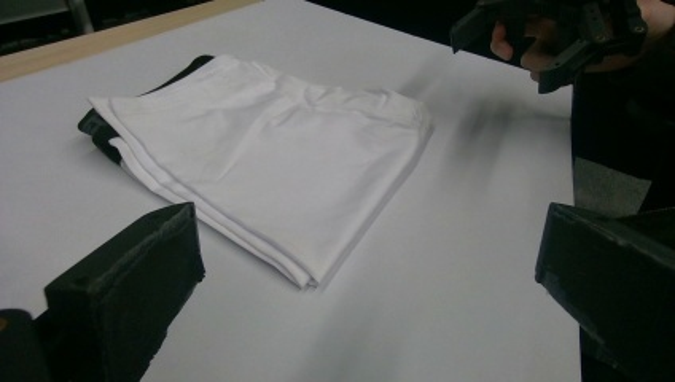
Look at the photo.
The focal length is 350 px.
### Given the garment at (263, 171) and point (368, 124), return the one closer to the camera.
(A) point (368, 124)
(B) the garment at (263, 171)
(B)

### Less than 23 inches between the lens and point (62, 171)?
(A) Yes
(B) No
(A)

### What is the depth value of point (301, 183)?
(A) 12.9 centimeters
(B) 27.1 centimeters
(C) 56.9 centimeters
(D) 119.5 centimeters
(B)

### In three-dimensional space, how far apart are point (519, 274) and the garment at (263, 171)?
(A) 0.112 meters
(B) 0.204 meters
(B)

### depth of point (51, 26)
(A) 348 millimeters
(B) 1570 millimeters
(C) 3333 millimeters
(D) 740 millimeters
(B)

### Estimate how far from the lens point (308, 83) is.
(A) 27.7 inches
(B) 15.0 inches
(B)

